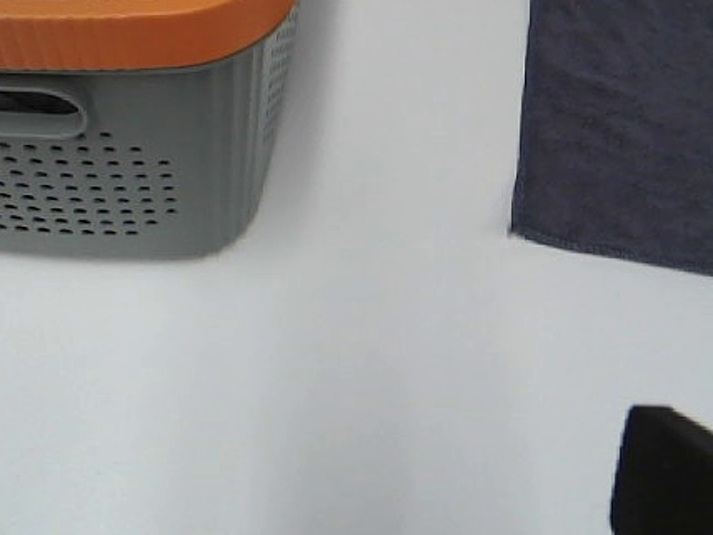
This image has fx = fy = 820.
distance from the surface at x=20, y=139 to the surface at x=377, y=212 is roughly 20 cm
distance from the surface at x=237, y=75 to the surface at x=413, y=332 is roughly 18 cm
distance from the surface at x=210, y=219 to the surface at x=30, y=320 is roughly 11 cm
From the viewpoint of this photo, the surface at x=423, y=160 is 47 cm away.
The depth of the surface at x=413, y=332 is 42 cm.
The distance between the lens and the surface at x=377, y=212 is 45 cm.
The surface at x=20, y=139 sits 31 cm from the camera.
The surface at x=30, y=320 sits 40 cm from the camera.
